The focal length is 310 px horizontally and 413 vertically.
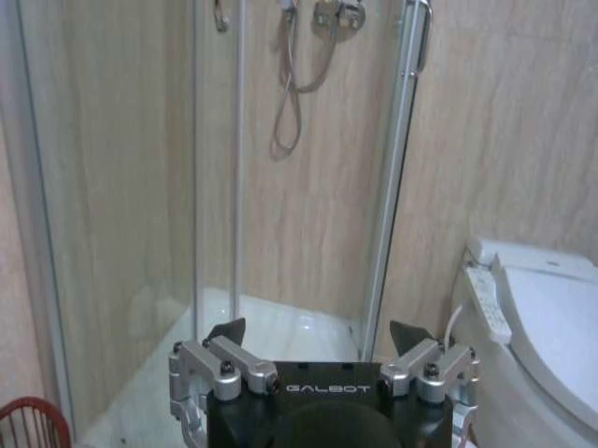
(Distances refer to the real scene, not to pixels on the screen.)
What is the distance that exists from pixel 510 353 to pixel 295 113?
106.9 cm

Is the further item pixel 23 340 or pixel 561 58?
pixel 561 58

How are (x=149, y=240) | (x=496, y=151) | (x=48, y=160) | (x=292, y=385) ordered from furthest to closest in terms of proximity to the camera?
1. (x=496, y=151)
2. (x=149, y=240)
3. (x=48, y=160)
4. (x=292, y=385)

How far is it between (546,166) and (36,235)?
1757 mm

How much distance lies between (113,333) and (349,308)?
1.011m

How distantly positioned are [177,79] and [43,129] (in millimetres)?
582

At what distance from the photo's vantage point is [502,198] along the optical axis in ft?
4.410

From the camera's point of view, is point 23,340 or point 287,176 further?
point 287,176

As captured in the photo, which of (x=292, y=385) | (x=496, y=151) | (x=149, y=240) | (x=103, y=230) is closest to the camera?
(x=292, y=385)

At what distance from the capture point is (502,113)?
4.183ft

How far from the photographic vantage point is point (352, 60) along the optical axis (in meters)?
1.302

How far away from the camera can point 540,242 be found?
1.360m

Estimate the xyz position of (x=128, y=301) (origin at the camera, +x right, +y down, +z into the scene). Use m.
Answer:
(-0.590, 0.187, 1.009)

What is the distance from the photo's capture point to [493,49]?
4.027 ft

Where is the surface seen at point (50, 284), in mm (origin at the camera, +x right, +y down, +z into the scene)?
(-605, 101, 716)

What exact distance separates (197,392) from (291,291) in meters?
1.420

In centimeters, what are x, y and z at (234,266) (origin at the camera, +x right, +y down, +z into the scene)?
(-17.6, 7.2, 75.2)

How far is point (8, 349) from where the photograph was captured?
25.96 inches

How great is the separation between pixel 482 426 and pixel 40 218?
1455mm

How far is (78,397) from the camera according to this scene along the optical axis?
2.708 feet

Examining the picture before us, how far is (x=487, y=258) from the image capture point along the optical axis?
1.218 m

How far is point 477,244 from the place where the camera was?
128.1cm

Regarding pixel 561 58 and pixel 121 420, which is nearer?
pixel 121 420
